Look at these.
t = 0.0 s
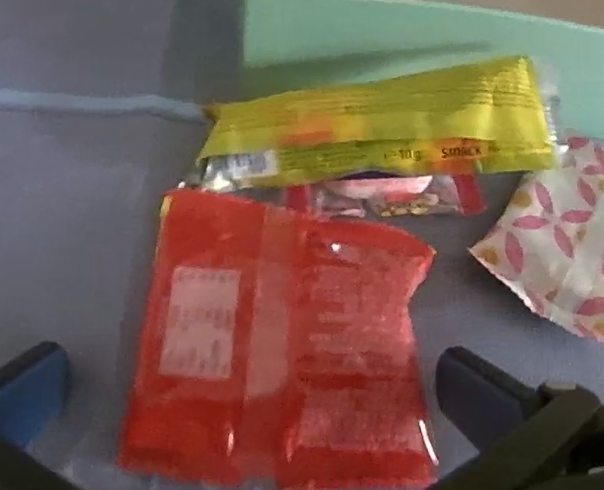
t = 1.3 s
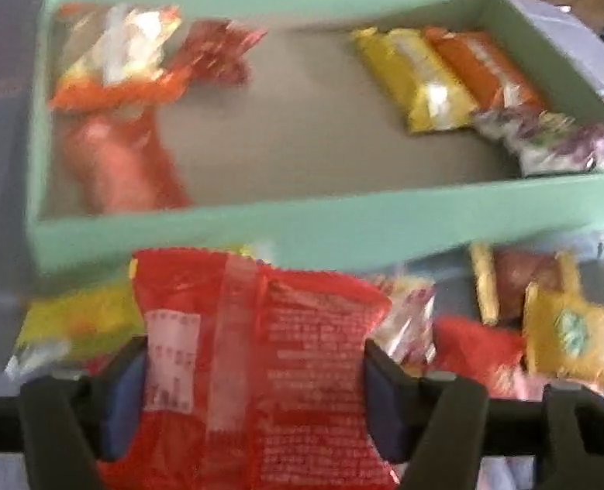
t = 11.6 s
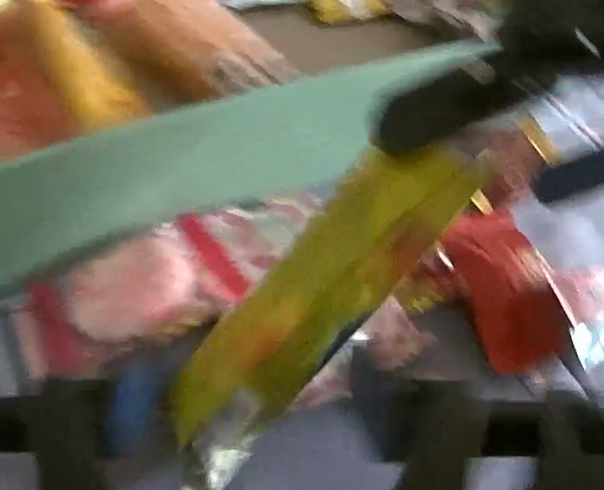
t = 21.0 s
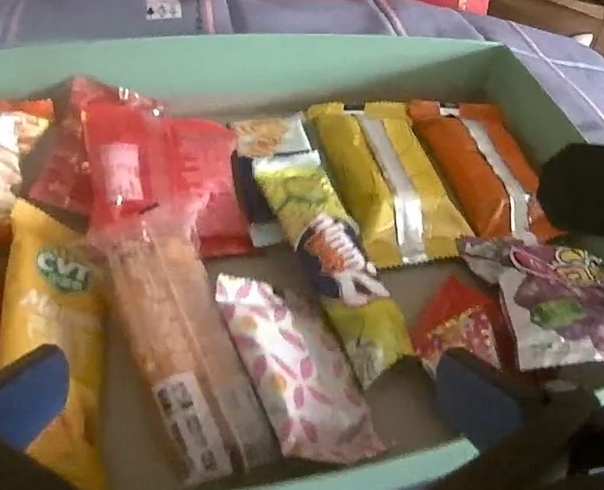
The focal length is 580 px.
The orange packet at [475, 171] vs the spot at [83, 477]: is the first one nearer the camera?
No.
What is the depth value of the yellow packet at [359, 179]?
~30.0 centimetres.
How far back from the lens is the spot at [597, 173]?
~9.9 centimetres.
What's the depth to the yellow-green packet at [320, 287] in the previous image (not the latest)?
~14.9 centimetres.
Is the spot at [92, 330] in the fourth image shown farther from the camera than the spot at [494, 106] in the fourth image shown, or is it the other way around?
The spot at [494, 106] in the fourth image shown.
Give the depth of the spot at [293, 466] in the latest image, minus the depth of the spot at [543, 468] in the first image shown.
12.2 centimetres.
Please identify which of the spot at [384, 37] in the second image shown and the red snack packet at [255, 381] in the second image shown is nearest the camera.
The red snack packet at [255, 381] in the second image shown.
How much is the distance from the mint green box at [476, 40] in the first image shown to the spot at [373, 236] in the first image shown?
~7.5 centimetres.
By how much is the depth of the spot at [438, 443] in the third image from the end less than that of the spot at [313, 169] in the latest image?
20.5 centimetres.
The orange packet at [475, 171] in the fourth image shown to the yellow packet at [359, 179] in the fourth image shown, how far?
~7.3 centimetres.
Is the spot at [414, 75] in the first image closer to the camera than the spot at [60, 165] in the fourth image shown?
Yes.
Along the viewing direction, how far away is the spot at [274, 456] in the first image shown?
~13.4 centimetres.
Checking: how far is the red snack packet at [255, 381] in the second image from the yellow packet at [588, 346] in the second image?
~22.3 centimetres.
